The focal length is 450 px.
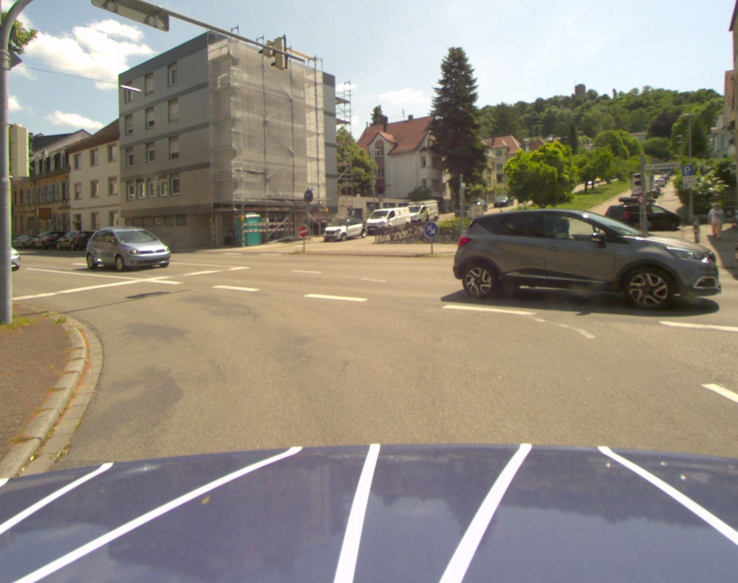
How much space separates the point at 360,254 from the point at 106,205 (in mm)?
32388

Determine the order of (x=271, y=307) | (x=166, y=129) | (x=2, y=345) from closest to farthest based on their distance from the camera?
(x=2, y=345) < (x=271, y=307) < (x=166, y=129)

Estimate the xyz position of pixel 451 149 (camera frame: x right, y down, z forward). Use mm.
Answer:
(10668, -18476, 55984)

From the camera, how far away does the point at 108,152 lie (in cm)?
3945

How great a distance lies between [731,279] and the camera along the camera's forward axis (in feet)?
33.6

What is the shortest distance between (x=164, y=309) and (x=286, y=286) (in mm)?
3110

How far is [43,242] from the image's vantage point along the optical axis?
39826mm

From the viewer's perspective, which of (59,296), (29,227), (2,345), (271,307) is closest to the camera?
(2,345)

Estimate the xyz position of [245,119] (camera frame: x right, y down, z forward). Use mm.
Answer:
(-8174, -11265, 28091)

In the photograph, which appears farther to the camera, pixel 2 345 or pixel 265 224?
pixel 265 224

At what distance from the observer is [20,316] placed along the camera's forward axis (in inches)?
348

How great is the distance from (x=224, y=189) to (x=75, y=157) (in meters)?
25.3

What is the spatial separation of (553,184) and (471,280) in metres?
32.4

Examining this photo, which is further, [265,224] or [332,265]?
[265,224]

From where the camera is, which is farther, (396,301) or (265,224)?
(265,224)

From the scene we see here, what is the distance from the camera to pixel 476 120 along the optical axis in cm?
5561

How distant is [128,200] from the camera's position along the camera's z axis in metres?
37.2

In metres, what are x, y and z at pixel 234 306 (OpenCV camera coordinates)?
(-2.65, 0.27, 8.98)

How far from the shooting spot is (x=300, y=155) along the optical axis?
34448mm

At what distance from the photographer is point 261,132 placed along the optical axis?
31136 mm

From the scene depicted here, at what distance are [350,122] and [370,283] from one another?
3354cm

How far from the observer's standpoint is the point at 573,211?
1555 inches

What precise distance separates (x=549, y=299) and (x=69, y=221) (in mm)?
51761
